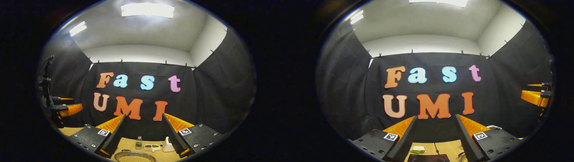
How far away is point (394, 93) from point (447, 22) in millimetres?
2380

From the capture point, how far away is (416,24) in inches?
70.24

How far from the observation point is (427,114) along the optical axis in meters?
0.764

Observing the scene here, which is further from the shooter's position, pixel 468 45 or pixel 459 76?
pixel 468 45

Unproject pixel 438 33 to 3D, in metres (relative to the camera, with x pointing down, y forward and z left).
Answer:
(-1.726, 2.121, -0.233)

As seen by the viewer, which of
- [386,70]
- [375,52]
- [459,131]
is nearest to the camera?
[459,131]

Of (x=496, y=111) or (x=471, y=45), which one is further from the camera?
(x=471, y=45)

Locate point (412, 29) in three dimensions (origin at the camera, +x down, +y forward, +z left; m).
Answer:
(-1.823, 1.986, 0.600)

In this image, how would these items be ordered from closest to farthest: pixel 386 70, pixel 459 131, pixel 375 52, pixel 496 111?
pixel 459 131 < pixel 496 111 < pixel 386 70 < pixel 375 52

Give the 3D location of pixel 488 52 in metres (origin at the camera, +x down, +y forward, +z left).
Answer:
(-0.901, 1.673, -1.615)

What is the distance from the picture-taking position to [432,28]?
75.72 inches

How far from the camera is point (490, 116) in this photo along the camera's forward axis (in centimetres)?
64.4

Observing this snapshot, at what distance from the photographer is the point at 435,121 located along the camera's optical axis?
74.8 cm

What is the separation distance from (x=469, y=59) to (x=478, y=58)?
0.588 ft

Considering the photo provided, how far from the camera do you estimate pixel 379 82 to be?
2.982ft

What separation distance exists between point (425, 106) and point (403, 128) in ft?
2.370

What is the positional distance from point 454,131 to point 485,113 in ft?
1.394

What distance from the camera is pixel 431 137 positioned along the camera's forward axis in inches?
26.12

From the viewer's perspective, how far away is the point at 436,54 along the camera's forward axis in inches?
42.36

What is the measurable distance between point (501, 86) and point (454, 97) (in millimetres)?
676

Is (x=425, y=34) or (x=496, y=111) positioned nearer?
(x=496, y=111)

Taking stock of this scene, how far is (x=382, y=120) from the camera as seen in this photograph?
715mm

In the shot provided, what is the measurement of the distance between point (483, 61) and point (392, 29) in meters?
2.732
